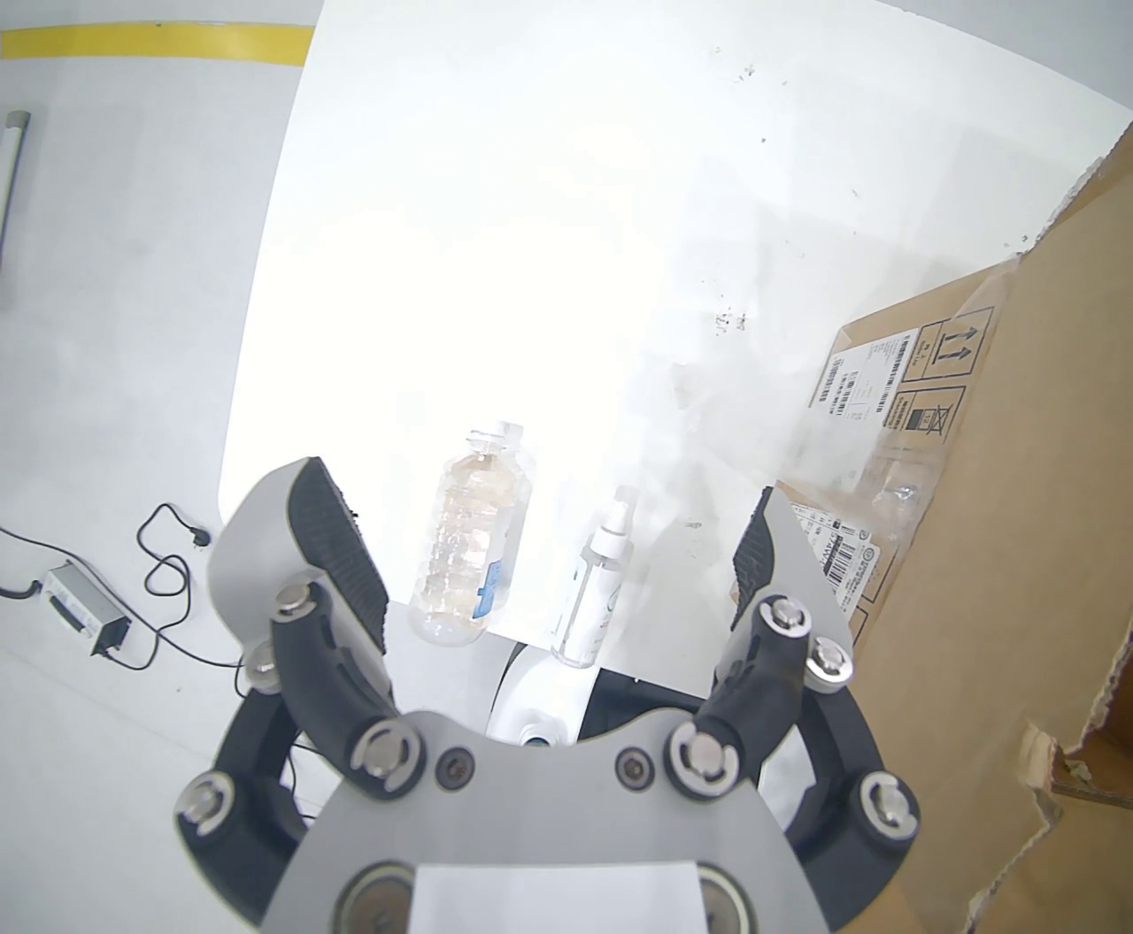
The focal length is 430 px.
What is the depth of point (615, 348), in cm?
34.3
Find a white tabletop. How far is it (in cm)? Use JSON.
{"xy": [533, 220], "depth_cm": 33.6}
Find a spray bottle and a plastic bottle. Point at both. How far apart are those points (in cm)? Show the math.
Spray bottle: at (597, 592), depth ≈ 33.3 cm
Plastic bottle: at (469, 549), depth ≈ 37.9 cm
Difference in the image plane ≈ 11.2 cm
Depth difference = 37.9 - 33.3 = 4.6 cm
Distance = √(difference in the image plane² + depth difference²) = √(11.2² + 4.6²) = 12.1 cm
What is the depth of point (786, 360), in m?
0.330
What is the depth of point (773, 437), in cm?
33.9
